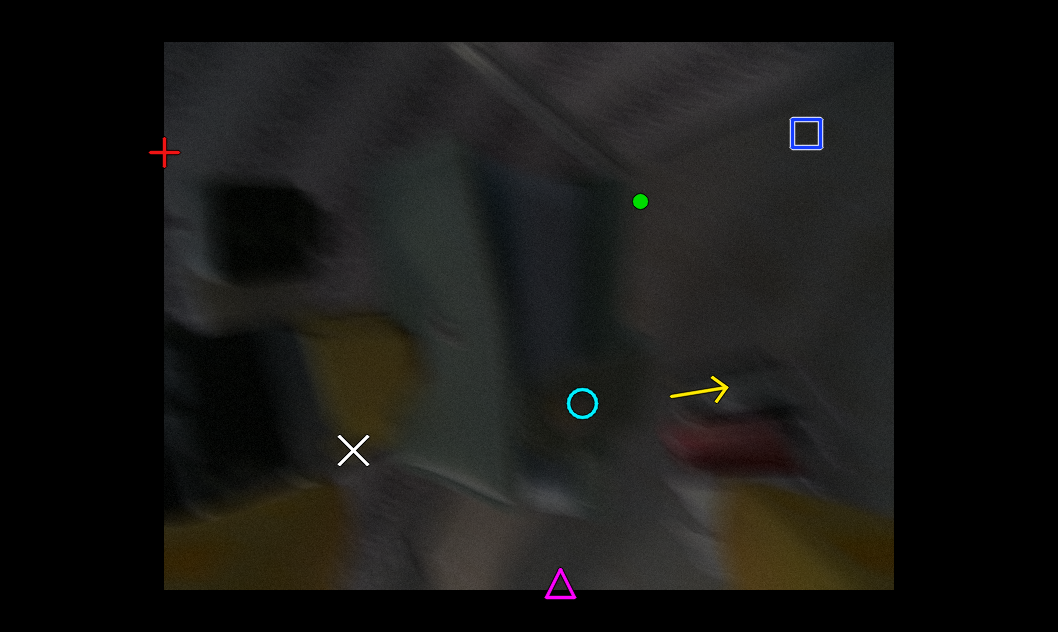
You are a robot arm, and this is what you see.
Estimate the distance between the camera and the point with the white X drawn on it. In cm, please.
18.7 cm.

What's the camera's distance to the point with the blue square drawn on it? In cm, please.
49.8 cm.

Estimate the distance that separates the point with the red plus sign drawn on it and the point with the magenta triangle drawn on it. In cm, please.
70.8 cm.

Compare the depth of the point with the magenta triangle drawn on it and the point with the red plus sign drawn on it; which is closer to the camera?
The point with the magenta triangle drawn on it.

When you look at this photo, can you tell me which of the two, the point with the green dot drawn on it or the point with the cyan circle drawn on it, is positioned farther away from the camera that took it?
The point with the green dot drawn on it.

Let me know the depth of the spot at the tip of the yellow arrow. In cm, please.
32.4 cm.

